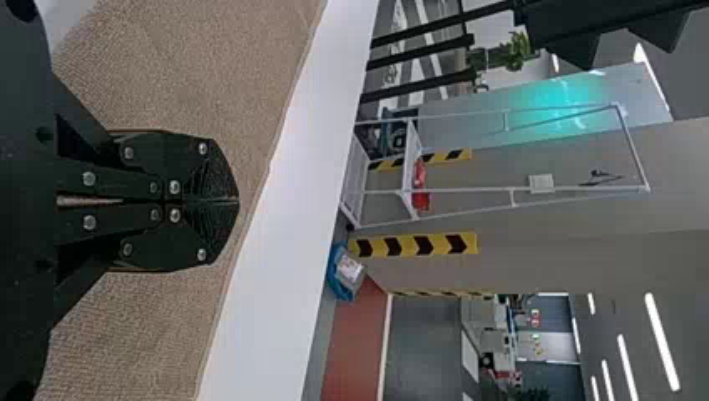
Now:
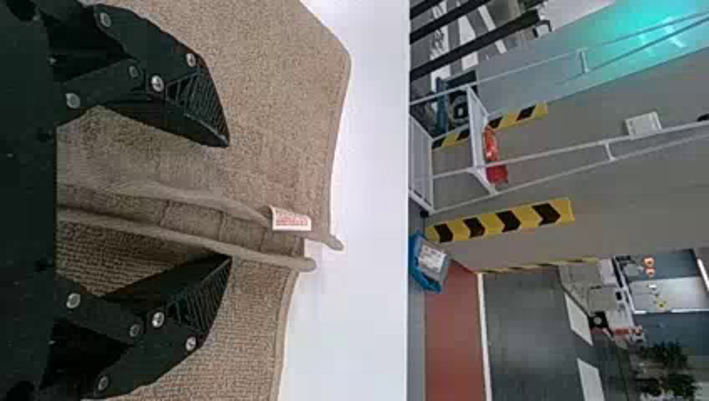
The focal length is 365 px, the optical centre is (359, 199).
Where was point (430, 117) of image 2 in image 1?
[371, 141]
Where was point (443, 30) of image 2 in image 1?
[397, 67]
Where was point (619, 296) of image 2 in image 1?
[507, 341]
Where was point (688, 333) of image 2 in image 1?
[556, 383]
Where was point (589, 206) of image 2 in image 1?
[491, 242]
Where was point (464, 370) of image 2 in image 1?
[360, 382]
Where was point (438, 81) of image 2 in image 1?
[385, 110]
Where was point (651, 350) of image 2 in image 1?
[526, 395]
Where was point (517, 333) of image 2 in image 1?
[414, 358]
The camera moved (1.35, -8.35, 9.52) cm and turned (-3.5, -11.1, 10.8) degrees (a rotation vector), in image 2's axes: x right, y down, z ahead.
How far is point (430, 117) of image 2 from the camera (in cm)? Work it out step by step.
In image 1: (371, 141)
Lens distortion: small
With the camera's turn undone = (371, 141) rotated by (3.5, 11.1, -10.8) degrees = (430, 108)
Disparity in y = 108 - 117 = -9 px, too small to triangulate
Depth by eye ≈ 256.9 cm
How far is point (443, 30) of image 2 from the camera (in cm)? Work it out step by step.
In image 1: (397, 67)
Lens distortion: small
With the camera's turn undone = (397, 67) rotated by (3.5, 11.1, -10.8) degrees = (443, 24)
Disparity in y = 24 - 30 = -6 px, too small to triangulate
Depth by eye ≈ 352.0 cm
